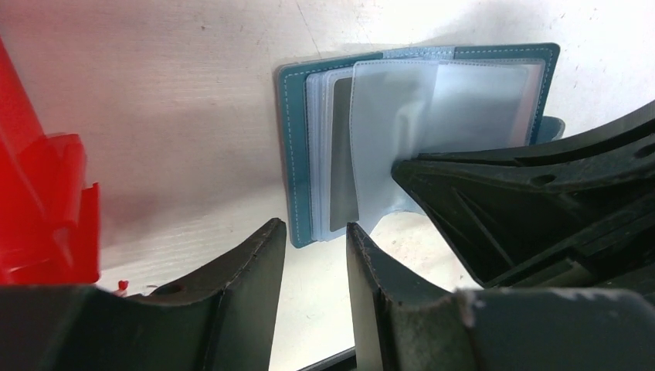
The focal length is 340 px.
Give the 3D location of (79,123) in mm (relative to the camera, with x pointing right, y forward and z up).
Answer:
(-91, 122, 25)

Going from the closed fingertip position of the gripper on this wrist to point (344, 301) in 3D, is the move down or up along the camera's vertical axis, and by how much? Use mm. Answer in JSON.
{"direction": "down", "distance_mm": 68}

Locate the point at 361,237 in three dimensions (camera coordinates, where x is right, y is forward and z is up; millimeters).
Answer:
(13, 117, -17)

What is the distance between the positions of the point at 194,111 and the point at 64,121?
0.045 meters

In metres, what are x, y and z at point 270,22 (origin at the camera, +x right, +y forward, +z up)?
(-0.023, 0.138, 0.070)

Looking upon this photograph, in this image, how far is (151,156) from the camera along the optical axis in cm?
14.0

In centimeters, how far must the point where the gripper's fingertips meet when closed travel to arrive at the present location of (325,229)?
5.3

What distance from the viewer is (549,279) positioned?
0.142m

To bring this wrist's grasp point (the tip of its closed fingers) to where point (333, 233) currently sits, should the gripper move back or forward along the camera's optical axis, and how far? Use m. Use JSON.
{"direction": "forward", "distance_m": 0.058}

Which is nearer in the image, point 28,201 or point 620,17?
point 28,201

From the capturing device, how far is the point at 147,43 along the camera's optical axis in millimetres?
121

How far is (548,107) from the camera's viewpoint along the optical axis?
26.8 cm

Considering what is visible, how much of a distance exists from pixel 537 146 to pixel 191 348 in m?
0.172

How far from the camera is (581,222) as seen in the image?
0.131 meters

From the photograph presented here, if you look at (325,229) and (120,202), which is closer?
(120,202)

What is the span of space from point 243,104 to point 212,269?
85mm

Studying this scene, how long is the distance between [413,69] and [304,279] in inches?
5.64

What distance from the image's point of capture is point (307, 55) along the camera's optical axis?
15.2 cm

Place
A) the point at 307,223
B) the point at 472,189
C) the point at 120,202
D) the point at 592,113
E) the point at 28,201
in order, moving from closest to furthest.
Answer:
1. the point at 28,201
2. the point at 120,202
3. the point at 472,189
4. the point at 307,223
5. the point at 592,113

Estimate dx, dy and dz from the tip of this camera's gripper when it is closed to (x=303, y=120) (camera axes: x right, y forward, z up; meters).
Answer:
(-0.005, 0.009, 0.050)

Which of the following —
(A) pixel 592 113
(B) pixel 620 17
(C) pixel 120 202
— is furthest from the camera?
(A) pixel 592 113

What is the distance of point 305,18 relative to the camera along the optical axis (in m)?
0.144

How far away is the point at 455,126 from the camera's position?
0.204m

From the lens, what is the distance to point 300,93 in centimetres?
15.2

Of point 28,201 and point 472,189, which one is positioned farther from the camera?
point 472,189

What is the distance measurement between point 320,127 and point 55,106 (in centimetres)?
10.3

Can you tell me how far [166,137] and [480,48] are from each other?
172 millimetres
